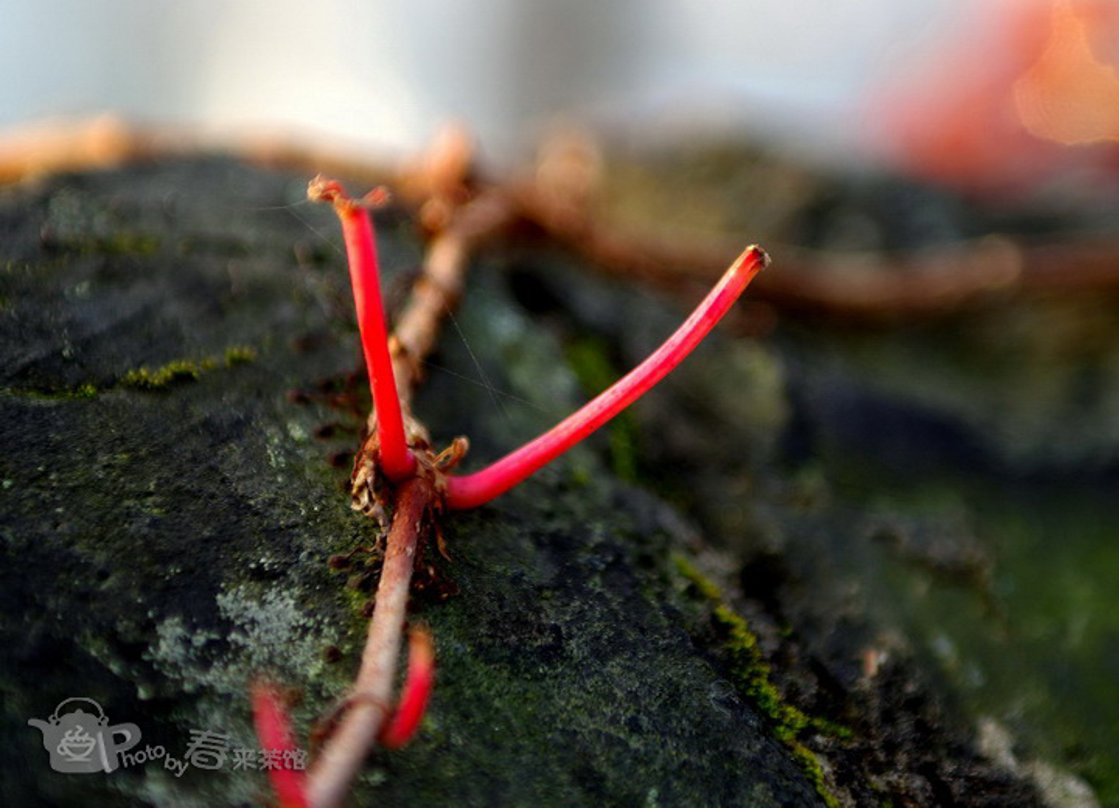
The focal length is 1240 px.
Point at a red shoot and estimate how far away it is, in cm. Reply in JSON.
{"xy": [611, 397], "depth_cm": 10.9}
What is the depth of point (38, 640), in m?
0.100
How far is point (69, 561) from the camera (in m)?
0.105
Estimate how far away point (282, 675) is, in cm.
10.3
